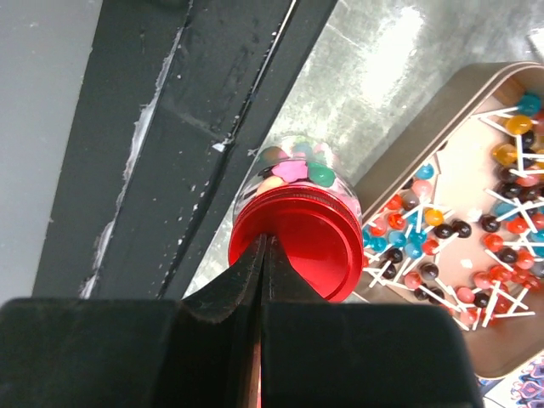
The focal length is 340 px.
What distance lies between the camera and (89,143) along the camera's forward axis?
0.269 m

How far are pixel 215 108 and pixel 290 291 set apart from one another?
204 millimetres

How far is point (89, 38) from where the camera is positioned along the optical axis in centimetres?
24.1

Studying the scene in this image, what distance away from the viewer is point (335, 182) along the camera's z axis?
0.577 ft

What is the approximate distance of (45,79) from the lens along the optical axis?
253 millimetres

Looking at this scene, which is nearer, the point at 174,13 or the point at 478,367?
the point at 174,13

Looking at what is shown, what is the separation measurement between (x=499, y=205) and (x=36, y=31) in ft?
1.246

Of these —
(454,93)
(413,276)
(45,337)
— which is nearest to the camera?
(45,337)

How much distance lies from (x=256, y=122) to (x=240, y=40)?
0.060 meters

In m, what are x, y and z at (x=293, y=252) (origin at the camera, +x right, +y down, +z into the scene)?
(0.007, 0.023, 0.154)

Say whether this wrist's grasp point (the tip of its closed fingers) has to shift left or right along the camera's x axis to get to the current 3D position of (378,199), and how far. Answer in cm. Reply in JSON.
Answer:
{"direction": "right", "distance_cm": 7.3}

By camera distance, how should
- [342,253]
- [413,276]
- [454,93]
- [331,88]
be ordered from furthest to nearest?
[413,276]
[331,88]
[454,93]
[342,253]

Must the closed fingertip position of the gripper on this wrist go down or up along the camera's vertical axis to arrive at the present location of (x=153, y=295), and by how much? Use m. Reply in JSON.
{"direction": "down", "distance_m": 0.073}

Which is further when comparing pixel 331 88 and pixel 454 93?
pixel 331 88

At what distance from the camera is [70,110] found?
0.261 metres

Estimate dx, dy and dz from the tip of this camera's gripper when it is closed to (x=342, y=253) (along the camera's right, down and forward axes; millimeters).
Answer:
(34, 5, 3)

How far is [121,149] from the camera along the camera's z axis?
27.0cm

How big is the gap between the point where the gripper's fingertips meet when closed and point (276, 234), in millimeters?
7

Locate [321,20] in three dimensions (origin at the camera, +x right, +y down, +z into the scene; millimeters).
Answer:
(30, -128, 233)

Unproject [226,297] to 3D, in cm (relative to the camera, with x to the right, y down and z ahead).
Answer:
(-1.3, 2.3, 8.1)

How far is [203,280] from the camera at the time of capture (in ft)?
1.047

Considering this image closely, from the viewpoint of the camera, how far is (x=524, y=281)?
28.7 centimetres

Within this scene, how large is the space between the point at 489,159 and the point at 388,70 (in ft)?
0.356

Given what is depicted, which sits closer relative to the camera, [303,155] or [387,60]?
[303,155]

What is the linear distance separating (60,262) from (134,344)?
13.59 inches

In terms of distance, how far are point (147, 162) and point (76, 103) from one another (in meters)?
0.069

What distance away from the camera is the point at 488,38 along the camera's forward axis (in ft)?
0.759
